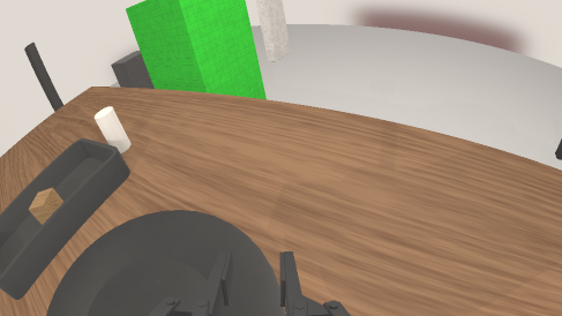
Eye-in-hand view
[request] Measure the sideways offset of the cylinder from the jaws. Answer in mm. Tell me briefly.
[reply] That's 246 millimetres to the left.
[request] Measure the sideways offset of the plate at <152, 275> from the jaws. Answer in mm. Tell me briefly.
[reply] That's 103 millimetres to the left.
[request] Measure the sideways offset of the cube from the jaws. Answer in mm. Tell me briefly.
[reply] That's 306 millimetres to the left.
[request] Measure the sideways offset of the point at <293, 160> from the jaws. Answer in mm. Tell me briefly.
[reply] That's 34 millimetres to the right.
[request] Measure the sideways offset of the tray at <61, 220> from the jaws. Answer in mm. Tell me briefly.
[reply] That's 256 millimetres to the left.
[request] Measure the sideways offset of the point at <339, 137> from the jaws. Answer in mm. Tell me briefly.
[reply] That's 95 millimetres to the right.
